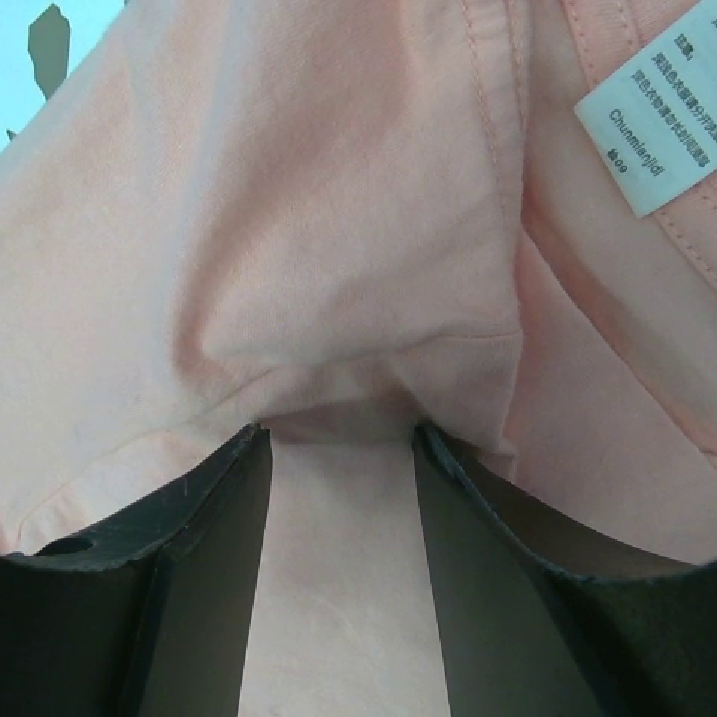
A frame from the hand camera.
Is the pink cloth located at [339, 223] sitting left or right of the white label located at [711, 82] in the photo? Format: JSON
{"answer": "left"}

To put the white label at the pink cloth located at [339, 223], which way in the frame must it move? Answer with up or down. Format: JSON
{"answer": "down"}

